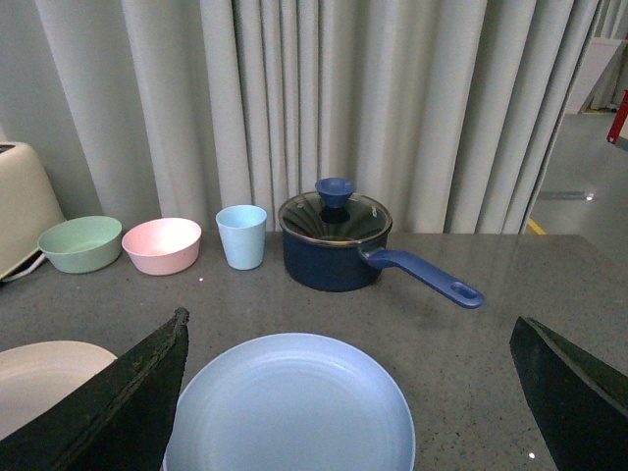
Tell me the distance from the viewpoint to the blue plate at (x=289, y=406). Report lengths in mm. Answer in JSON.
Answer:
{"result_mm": 397}
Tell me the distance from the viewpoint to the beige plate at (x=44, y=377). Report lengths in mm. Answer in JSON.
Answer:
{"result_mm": 414}
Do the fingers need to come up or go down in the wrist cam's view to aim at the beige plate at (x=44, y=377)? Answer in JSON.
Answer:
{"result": "down"}
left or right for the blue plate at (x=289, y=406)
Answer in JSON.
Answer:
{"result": "left"}
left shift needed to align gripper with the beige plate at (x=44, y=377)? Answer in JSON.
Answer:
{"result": true}
